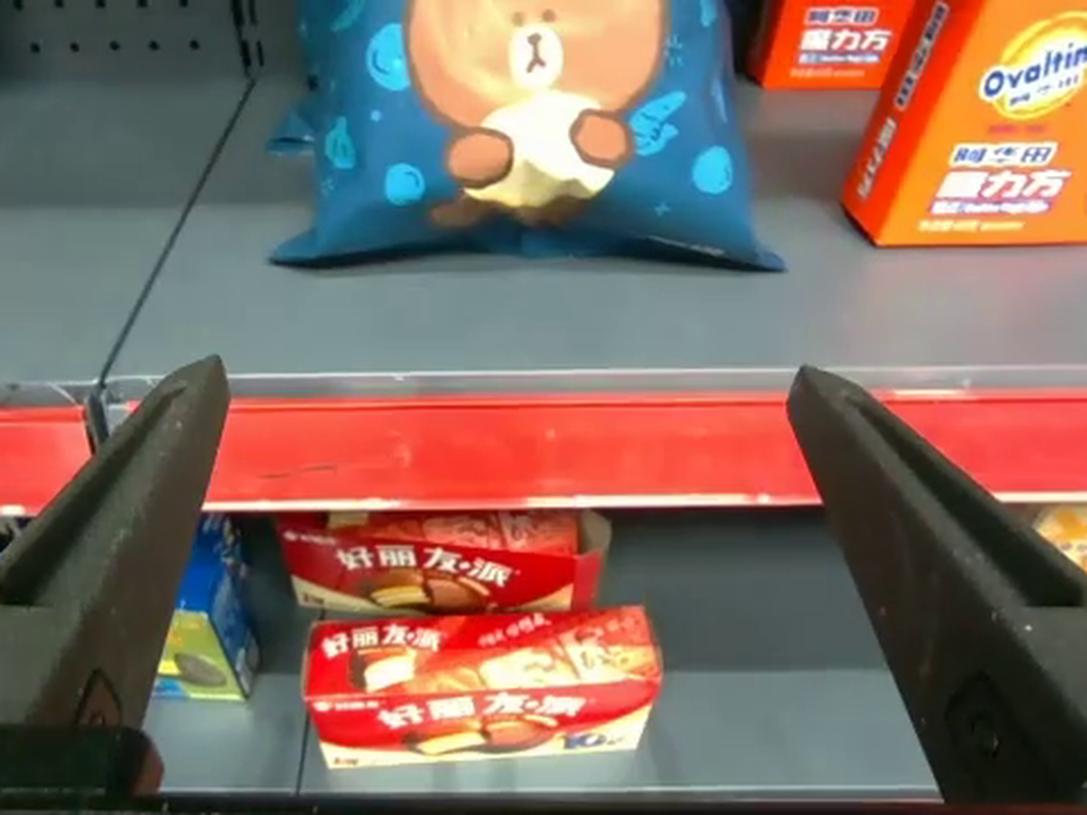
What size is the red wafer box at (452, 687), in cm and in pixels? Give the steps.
Physical size ≈ 23.3 cm
Edges: (304, 697), (661, 675)
Apparent size = √((661 - 304)² + (697 - 675)²) = 358 px
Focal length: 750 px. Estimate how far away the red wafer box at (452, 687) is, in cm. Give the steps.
Distance = focal length × physical size / apparent size = 750 × 23.3 / 358 = 48.8 cm
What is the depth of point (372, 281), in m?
0.288
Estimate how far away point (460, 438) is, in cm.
24.3
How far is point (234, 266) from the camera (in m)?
0.302
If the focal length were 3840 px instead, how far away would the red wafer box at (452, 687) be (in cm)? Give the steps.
Distance = focal length × physical size / apparent size = 3840 × 23.3 / 358 = 249.9 cm
